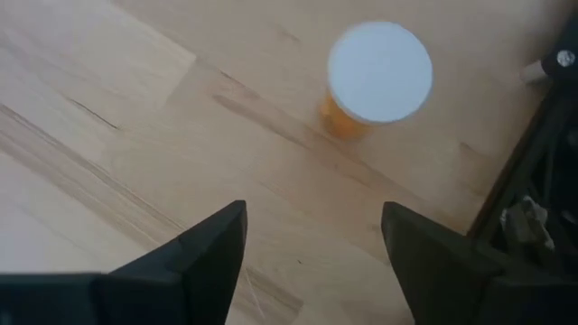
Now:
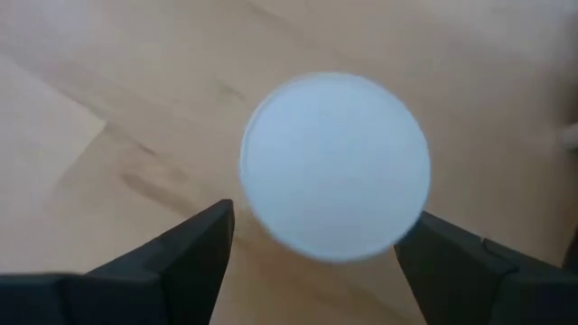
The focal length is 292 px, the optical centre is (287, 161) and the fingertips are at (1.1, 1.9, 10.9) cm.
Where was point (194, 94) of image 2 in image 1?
[262, 37]
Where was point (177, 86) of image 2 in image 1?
[248, 31]
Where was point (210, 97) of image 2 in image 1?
[274, 40]
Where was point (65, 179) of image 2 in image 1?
[171, 97]
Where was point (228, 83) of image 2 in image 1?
[288, 30]
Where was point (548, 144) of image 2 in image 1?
[513, 78]
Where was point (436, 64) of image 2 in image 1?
[442, 18]
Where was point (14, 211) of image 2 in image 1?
[138, 119]
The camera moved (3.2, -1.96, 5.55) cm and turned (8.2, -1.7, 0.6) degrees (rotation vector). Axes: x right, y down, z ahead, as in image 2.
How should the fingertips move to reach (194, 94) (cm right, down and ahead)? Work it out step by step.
In image 1: (262, 37)
Lens distortion: small
Corrected for the turn = (262, 37) rotated by (-8.2, 1.7, -0.6) degrees = (271, 84)
Disparity in x = 271 - 194 = 77 px
Pixels from centre = 271 - 287 = -16 px
Depth = (focal length * move right - pixels from centre * move ahead) / disparity = (292 * 3.2 - (-16) * 5.55) / 77 = (934.4 - (-88.8)) / 77 = 1023.2 / 77 = 13.3 cm
Right of the camera = (x - centre x) * depth / focal length = (194 - 287) * 13.3 / 292 = -4.2 cm
Down from the camera = (y - centre y) * depth / focal length = (94 - 161) * 13.3 / 292 = -3.1 cm
From the fingertips = (right, down, depth) - fingertips = (-4.2, -3.1, 13.3) - (1.1, 1.9, 10.9) = (-5.3, -5.0, 2.4) cm
Between the fingers? no
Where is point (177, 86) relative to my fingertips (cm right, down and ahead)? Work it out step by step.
In image 1: (248, 31)
Lens distortion: small
Corrected for the turn = (248, 31) rotated by (-8.2, 1.7, -0.6) degrees = (257, 79)
Disparity in x = 257 - 177 = 80 px
Pixels from centre = 257 - 287 = -30 px
Depth = (focal length * move right - pixels from centre * move ahead) / disparity = (292 * 3.2 - (-30) * 5.55) / 80 = (934.4 - (-166.5)) / 80 = 1100.9 / 80 = 13.8 cm
Right of the camera = (x - centre x) * depth / focal length = (177 - 287) * 13.8 / 292 = -5.2 cm
Down from the camera = (y - centre y) * depth / focal length = (86 - 161) * 13.8 / 292 = -3.5 cm
From the fingertips = (right, down, depth) - fingertips = (-5.2, -3.5, 13.8) - (1.1, 1.9, 10.9) = (-6.3, -5.4, 2.9) cm
Between the fingers? no
